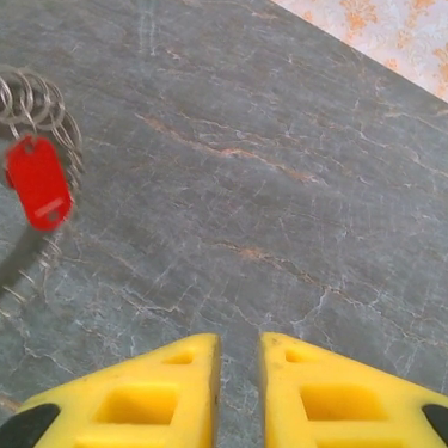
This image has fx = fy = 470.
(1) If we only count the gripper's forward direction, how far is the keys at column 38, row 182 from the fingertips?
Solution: 116 millimeters forward.
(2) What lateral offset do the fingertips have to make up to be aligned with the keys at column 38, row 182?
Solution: 89 millimeters to the left.
